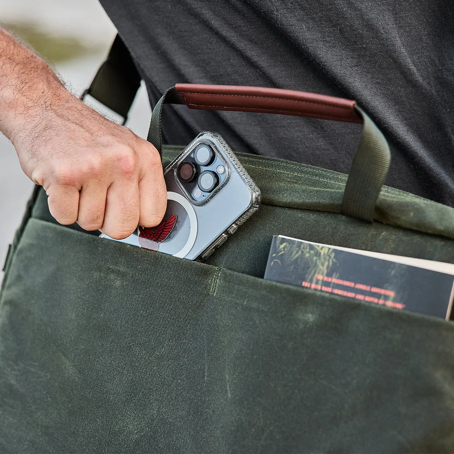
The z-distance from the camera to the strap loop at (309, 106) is 510 mm.
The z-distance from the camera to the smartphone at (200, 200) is 562 mm.
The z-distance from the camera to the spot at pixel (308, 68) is 607 mm.
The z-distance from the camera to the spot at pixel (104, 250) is 581 mm.
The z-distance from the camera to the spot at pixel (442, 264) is 474 mm.
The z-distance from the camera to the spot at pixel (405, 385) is 464 mm.
